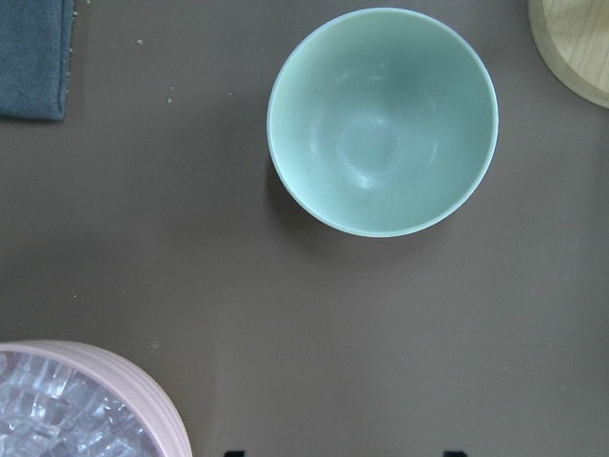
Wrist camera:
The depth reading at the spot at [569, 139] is 12.1 in.
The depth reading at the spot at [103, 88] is 13.1 in.
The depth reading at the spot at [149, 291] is 13.1 in.
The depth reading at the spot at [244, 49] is 12.8 in.
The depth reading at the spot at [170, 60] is 12.9 in.
